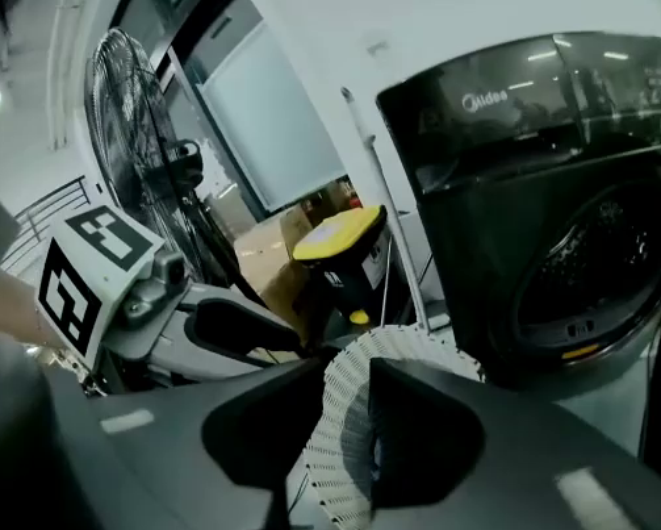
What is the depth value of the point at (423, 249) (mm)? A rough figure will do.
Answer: Around 793 millimetres
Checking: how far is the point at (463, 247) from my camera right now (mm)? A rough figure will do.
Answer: Around 227 millimetres
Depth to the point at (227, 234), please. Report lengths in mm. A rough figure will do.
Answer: Around 2019 millimetres
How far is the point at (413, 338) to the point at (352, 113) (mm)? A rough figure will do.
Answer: Around 568 millimetres
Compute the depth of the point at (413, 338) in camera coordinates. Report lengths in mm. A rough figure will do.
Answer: Around 455 millimetres
